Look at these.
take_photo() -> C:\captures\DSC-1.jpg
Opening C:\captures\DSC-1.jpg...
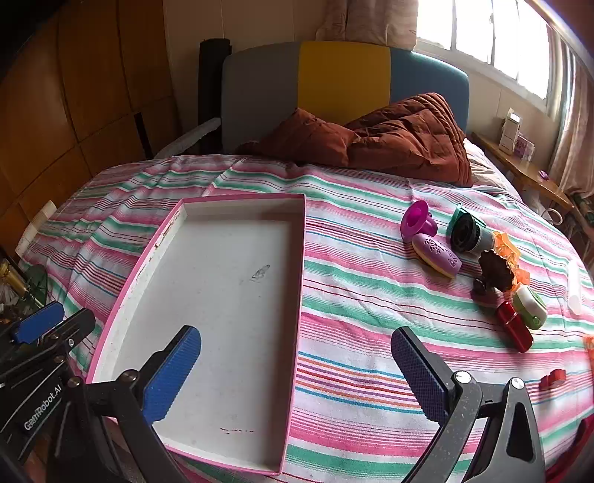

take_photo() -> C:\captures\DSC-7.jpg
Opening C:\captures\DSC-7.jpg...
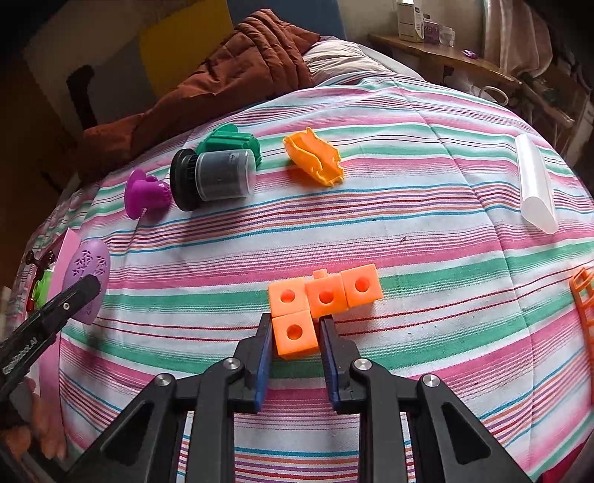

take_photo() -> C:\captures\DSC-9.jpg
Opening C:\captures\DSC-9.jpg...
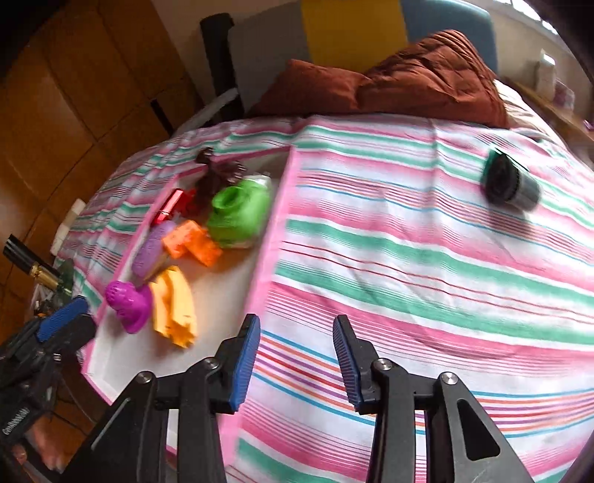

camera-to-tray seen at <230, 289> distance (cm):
18.1
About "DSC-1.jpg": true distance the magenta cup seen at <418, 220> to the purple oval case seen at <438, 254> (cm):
5.3
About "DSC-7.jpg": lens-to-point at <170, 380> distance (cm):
6.4
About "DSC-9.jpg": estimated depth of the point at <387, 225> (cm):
18.3
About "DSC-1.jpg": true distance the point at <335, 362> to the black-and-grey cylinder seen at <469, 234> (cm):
23.7
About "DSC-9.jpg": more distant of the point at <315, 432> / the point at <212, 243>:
point at <212, 243>
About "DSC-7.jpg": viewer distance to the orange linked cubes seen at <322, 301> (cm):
11.8
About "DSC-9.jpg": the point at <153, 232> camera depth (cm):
21.7
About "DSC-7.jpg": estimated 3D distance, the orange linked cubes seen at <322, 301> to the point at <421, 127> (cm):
23.8
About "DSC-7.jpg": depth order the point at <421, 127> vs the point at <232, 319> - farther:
point at <421, 127>
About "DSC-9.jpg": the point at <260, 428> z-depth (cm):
11.6
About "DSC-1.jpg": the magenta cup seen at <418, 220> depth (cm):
26.1
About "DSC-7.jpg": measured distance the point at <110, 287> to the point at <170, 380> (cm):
17.7
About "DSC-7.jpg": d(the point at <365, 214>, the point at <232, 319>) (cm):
11.9
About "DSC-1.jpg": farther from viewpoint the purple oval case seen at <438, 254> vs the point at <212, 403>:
purple oval case seen at <438, 254>
